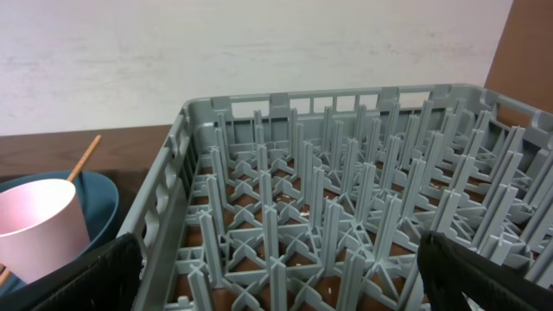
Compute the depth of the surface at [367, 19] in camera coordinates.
55.2 cm
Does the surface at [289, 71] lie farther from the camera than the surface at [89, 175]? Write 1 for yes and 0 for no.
1
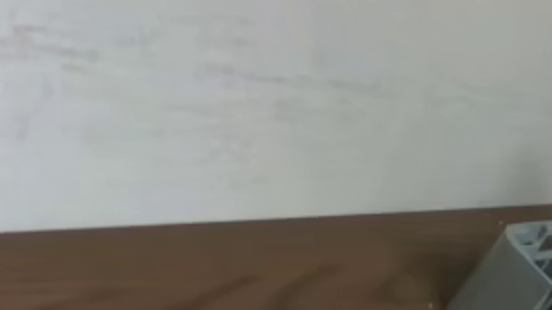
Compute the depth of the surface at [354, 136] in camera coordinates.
59.2 cm
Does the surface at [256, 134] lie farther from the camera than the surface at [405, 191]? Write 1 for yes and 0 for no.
0
